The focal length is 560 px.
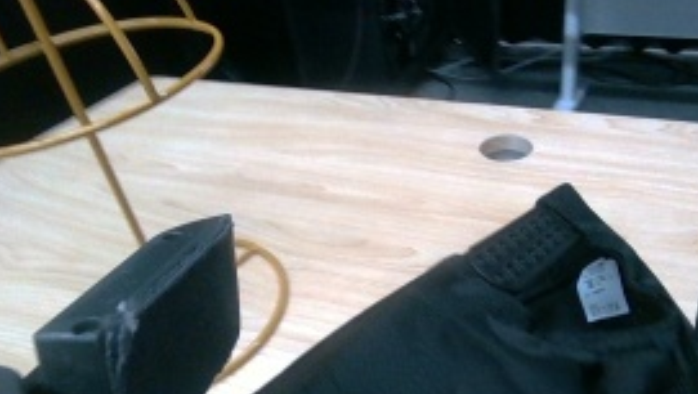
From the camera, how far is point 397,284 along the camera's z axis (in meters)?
0.40

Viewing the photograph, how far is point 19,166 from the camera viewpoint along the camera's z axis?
26.49 inches

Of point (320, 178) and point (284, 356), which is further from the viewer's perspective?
point (320, 178)

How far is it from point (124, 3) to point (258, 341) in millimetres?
1421

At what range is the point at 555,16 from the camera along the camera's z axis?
6.926 ft

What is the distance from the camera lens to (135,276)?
0.251 feet

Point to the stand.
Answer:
(32, 39)

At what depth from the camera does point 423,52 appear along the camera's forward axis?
7.063ft

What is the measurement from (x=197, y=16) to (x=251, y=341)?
57.73 inches

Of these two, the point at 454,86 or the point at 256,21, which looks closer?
the point at 256,21

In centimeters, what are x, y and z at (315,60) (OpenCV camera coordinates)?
(-9.7, -42.2, 178.1)

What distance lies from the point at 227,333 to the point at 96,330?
0.03m

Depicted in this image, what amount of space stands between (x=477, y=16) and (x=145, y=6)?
1034 millimetres

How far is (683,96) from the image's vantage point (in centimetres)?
173.6

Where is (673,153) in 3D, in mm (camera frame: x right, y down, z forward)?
(288, -39, 468)

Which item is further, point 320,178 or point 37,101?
point 37,101

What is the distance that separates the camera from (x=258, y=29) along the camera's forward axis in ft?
5.54

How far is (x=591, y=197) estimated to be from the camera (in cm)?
43.9
